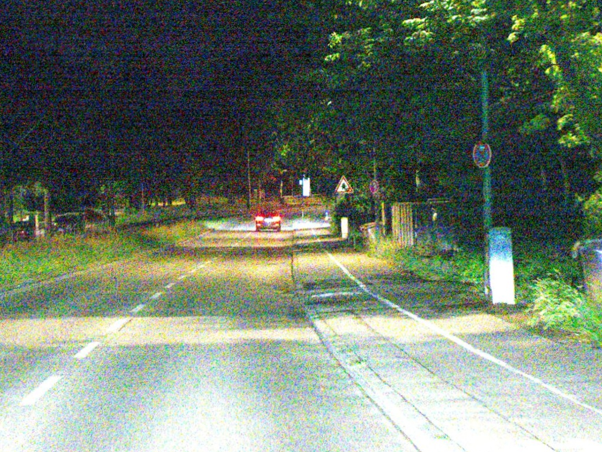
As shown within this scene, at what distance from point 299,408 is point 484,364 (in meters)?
3.56

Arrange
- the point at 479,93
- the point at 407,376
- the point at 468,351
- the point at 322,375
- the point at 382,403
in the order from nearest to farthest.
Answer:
the point at 382,403
the point at 407,376
the point at 322,375
the point at 468,351
the point at 479,93

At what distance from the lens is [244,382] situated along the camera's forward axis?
18.4 m

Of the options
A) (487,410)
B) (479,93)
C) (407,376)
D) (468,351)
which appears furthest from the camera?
(479,93)

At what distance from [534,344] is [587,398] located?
5902 millimetres

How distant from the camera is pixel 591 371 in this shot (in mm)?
17853

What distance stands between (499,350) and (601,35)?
26.2ft

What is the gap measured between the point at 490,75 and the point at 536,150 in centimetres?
294

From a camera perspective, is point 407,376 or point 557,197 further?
point 557,197

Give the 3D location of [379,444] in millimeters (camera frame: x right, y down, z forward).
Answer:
(529, 1465, 13525)

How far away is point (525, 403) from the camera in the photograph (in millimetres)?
15075

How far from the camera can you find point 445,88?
120ft

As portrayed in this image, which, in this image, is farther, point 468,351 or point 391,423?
point 468,351

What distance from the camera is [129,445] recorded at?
528 inches

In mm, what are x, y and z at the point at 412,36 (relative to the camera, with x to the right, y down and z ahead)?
(1888, -3180, 34015)

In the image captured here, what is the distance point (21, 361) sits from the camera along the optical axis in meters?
21.5

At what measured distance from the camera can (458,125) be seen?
32693 mm

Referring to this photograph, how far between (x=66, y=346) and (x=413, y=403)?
8.95 meters

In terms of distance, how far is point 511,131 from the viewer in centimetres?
3121

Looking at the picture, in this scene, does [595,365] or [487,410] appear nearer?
[487,410]

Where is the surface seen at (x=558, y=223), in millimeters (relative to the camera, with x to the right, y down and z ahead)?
(4177, -38, 32652)

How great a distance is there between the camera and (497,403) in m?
15.1

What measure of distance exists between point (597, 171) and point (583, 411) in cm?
1980
